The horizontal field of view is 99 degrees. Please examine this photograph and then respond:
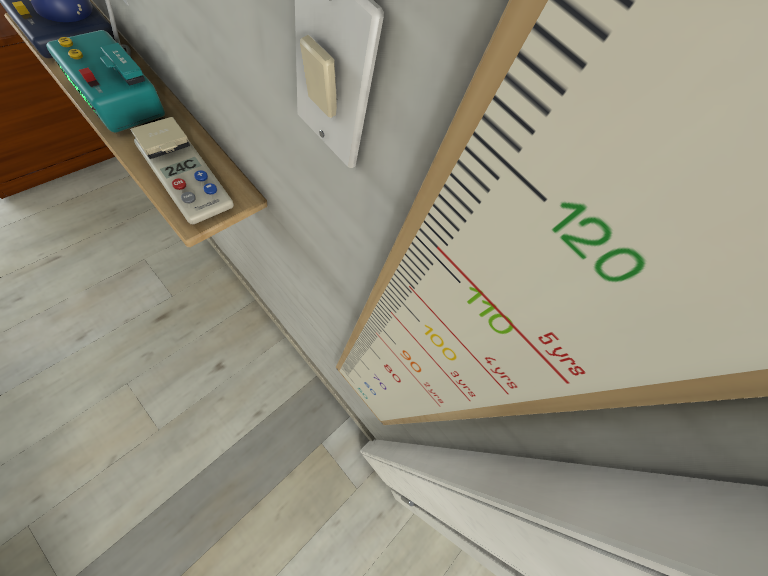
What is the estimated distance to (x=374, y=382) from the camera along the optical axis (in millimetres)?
636

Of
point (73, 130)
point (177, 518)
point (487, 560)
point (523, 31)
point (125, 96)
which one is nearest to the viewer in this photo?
point (523, 31)

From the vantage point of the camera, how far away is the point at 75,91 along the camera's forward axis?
0.522 metres

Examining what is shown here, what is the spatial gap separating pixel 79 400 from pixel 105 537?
0.416m

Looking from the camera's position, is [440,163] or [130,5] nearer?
[440,163]

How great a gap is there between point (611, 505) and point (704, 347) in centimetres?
15.4

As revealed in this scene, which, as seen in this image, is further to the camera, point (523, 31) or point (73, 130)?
point (73, 130)

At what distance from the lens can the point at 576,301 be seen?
0.600 ft

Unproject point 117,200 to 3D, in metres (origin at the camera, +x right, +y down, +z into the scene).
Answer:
(-1.095, -0.359, 1.358)

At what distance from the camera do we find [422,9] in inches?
6.62

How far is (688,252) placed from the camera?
0.130 meters

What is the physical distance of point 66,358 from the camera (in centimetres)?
110.8

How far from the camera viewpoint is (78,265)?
122.9 centimetres

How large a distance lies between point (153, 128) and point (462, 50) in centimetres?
50.7

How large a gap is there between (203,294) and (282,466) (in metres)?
0.701

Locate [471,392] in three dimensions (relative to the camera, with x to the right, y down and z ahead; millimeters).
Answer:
(92, 110, 347)

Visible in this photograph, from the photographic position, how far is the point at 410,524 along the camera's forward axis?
1.134 meters

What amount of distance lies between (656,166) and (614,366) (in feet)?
0.382

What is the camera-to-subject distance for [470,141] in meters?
0.174

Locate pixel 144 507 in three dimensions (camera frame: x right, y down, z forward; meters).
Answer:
(-0.726, 0.665, 1.002)

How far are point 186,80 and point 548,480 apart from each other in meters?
0.678

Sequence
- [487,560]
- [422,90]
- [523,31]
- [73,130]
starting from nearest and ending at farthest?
1. [523,31]
2. [422,90]
3. [487,560]
4. [73,130]

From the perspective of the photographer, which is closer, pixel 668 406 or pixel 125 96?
pixel 668 406
